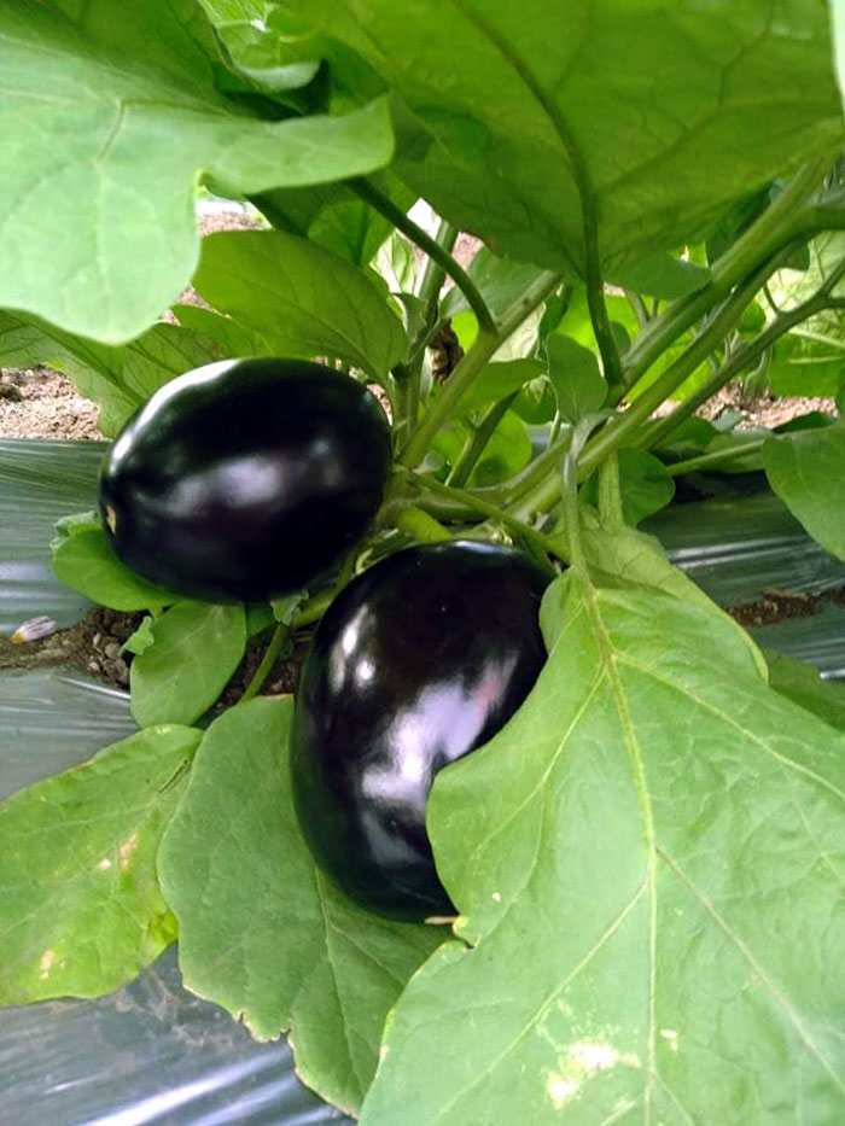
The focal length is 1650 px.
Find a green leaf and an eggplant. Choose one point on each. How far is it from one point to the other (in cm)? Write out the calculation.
Green leaf: at (278, 911), depth ≈ 67.6 cm
Eggplant: at (244, 479), depth ≈ 70.8 cm
Gap across the image ≈ 17.9 cm
Depth gap = 70.8 - 67.6 = 3.2 cm
Total distance = √(gap across the image² + depth gap²) = √(17.9² + 3.2²) = 18.2 cm
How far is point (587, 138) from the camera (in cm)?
59.9
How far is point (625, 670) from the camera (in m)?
0.632
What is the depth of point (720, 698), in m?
0.611
